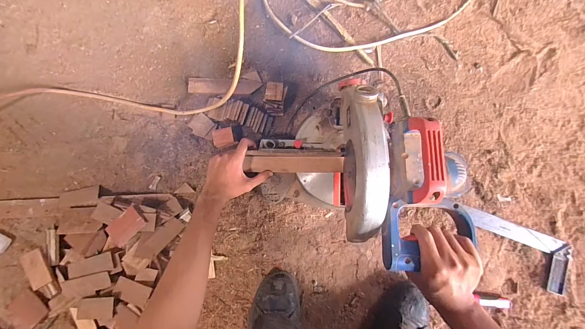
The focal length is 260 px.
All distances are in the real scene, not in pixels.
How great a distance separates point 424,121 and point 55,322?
80.4cm

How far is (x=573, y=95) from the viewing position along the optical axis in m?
0.673

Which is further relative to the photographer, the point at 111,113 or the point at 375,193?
the point at 111,113

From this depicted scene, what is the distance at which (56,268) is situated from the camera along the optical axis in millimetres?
519

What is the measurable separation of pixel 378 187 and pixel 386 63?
1.379 ft

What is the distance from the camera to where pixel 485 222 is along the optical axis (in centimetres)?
60.9

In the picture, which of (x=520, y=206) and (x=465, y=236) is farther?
(x=520, y=206)

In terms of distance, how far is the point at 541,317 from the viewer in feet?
1.931

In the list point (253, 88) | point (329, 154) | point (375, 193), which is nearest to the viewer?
point (375, 193)

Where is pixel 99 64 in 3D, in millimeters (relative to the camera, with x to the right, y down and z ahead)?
(-437, -225, 584)

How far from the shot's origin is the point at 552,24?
0.690 m

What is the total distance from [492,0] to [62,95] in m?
1.085

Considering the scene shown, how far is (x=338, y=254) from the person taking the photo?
23.57 inches

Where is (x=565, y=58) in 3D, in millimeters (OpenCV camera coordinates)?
(722, -281, 684)

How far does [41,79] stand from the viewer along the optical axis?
0.575 meters

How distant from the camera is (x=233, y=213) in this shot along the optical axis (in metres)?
0.594

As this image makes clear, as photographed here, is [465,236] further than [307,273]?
No

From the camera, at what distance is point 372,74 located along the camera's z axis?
645 mm

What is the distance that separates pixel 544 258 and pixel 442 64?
0.518 meters

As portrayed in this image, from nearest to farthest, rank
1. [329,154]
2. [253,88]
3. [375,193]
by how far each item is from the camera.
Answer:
[375,193] < [329,154] < [253,88]

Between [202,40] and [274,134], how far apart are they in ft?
0.948

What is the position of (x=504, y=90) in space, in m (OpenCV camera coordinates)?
(0.541, -0.188, 0.660)

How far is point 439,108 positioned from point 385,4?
0.972ft
